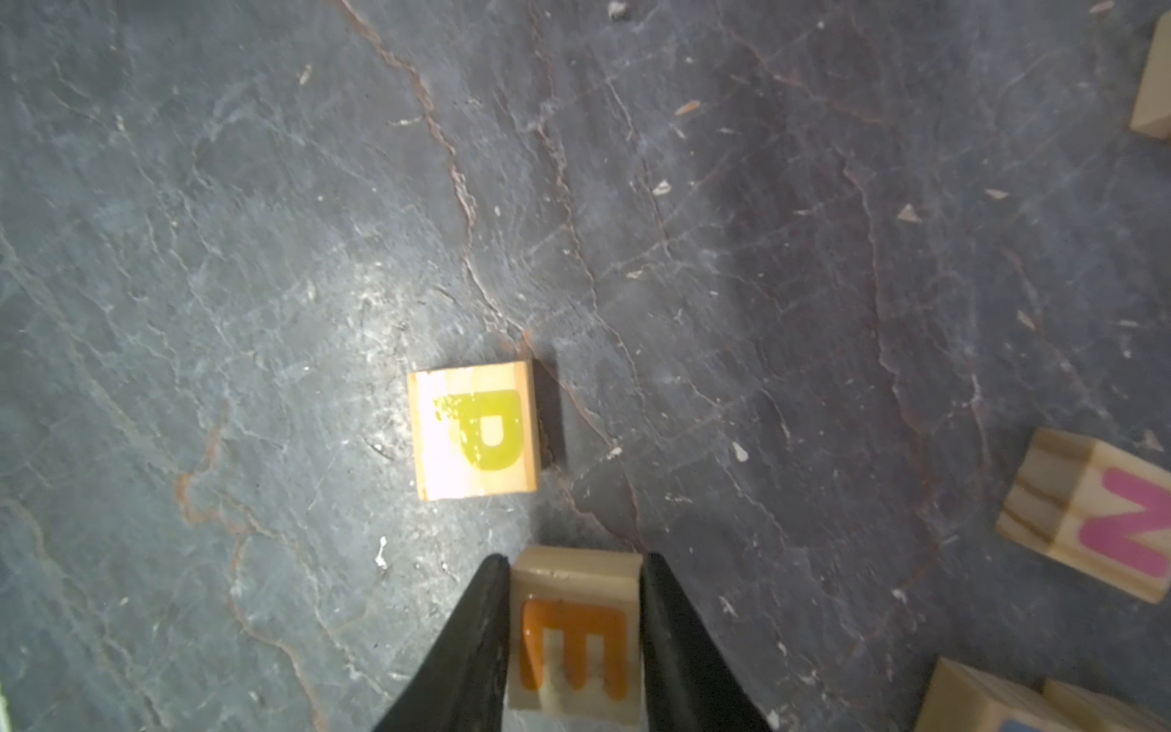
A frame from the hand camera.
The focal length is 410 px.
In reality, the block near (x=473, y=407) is 3.0 cm wide.
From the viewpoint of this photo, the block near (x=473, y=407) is 10.0 cm away.
